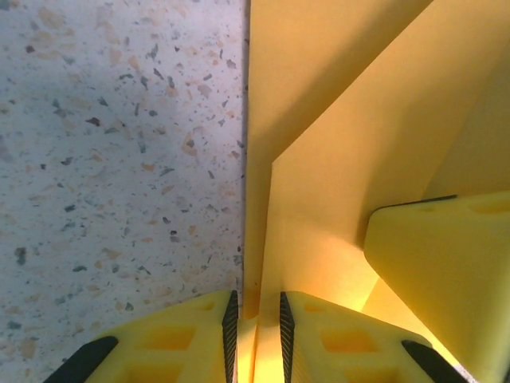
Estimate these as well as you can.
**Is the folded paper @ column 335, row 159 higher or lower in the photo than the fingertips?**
In the photo, the folded paper @ column 335, row 159 appears higher than the fingertips.

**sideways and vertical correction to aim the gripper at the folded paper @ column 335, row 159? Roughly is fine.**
Jog 21 mm right and 40 mm up.

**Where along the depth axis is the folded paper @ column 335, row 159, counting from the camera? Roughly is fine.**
It's 89 mm away.

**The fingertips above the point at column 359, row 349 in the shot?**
Yes.

